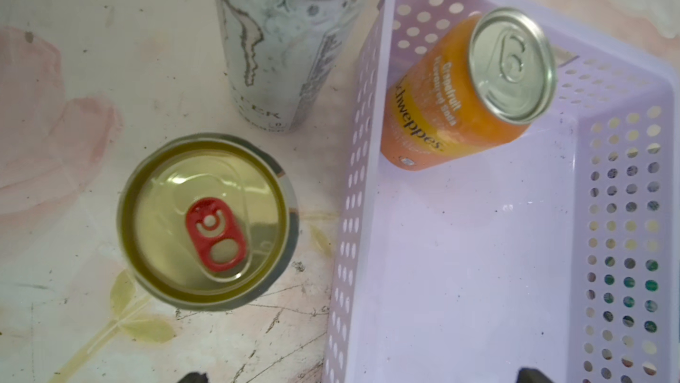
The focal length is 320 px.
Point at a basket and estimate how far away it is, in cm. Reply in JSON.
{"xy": [506, 261], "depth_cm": 28.9}
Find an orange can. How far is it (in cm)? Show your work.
Position in the image: (468, 99)
Edge pixels: (426, 53), (509, 141)
Apparent size = sqrt((509 - 426)^2 + (141 - 53)^2) = 121 px
Physical size: about 6.2 cm
Depth = focal length * physical size / apparent size = 320 * 6.2 / 121 = 16.4 cm
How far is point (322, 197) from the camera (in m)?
0.241
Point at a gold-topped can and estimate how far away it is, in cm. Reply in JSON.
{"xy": [208, 208], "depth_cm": 11.2}
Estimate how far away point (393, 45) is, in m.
0.246
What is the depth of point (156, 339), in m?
0.202
